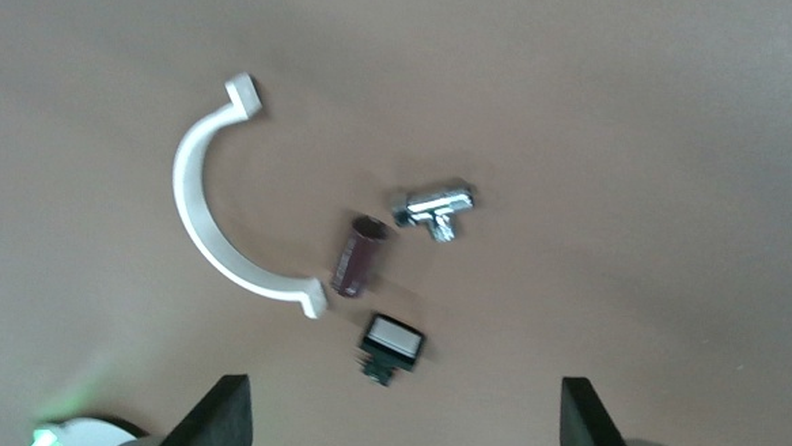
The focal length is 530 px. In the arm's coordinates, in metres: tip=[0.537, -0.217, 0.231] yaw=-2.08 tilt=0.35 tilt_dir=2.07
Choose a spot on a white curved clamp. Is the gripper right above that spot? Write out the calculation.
White curved clamp: at (306, 290)
Spot straight below the gripper: (486, 171)
Offset right in the image ≈ -0.147 m
Offset up in the image ≈ -0.105 m
Image right, in the arm's axes = (cos(yaw), sin(yaw)) = (cos(-2.08), sin(-2.08)) = (-0.487, -0.873)
Image up, in the arm's axes = (-sin(yaw), cos(yaw)) = (0.873, -0.487)
Move = offset right × image right + offset up × image up = -0.147 × (-0.487, -0.873) + (-0.105) × (0.873, -0.487) = (-0.020, 0.179) m
Goal = tip + move = (0.537, -0.217) + (-0.020, 0.179) = (0.517, -0.038) m
Distance to move = √((-0.020)² + 0.179²) = 0.180 m
Lined up (within 0.02 m)? 0.180 ≥ 0.02, so no
